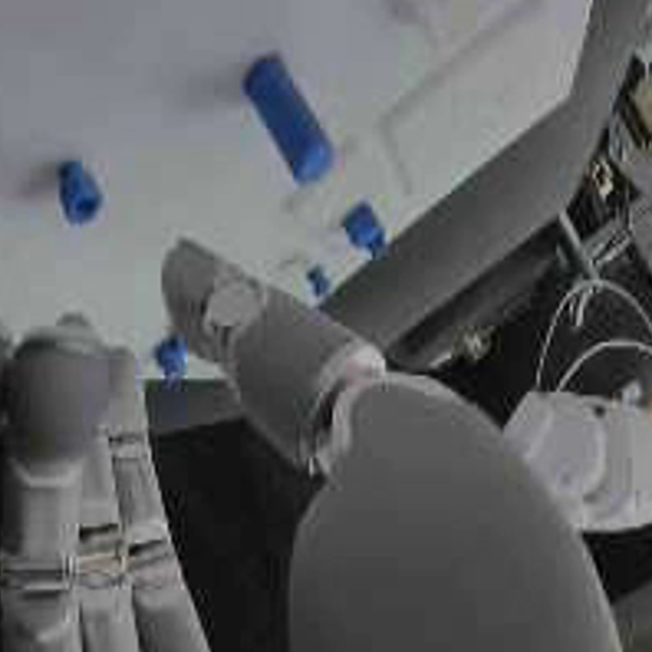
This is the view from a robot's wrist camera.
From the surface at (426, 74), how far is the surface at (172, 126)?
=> 144 millimetres
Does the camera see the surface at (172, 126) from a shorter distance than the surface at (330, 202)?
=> yes
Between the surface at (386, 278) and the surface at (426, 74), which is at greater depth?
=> the surface at (386, 278)
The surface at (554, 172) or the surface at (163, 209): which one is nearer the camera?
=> the surface at (163, 209)
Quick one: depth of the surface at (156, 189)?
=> 185 millimetres
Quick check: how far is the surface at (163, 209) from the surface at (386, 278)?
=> 355 millimetres
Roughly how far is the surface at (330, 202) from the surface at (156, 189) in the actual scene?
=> 129 millimetres
